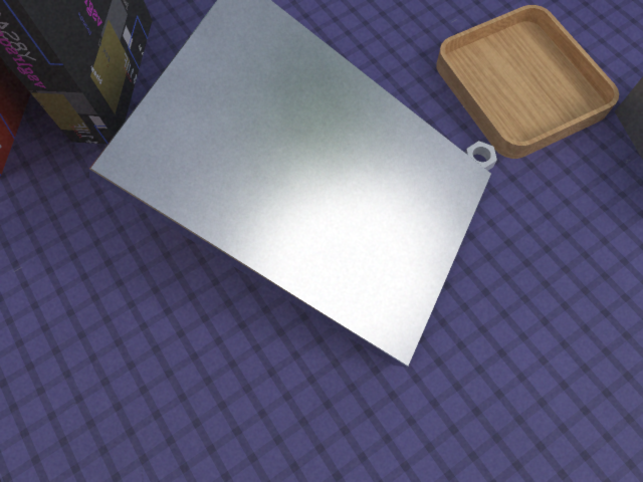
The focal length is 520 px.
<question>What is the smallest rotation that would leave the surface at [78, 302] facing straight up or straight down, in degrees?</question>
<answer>About 0°</answer>
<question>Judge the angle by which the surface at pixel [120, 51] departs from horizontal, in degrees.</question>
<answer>About 90°</answer>
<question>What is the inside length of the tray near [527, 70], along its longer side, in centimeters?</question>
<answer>About 8.4 cm</answer>
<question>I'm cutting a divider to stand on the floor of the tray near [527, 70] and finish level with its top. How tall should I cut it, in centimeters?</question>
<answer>About 1.1 cm</answer>
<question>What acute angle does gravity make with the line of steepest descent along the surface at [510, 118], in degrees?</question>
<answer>About 90°</answer>
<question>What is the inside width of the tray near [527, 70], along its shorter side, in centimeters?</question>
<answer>About 7.5 cm</answer>
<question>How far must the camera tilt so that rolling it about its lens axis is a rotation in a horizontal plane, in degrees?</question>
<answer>About 23°</answer>
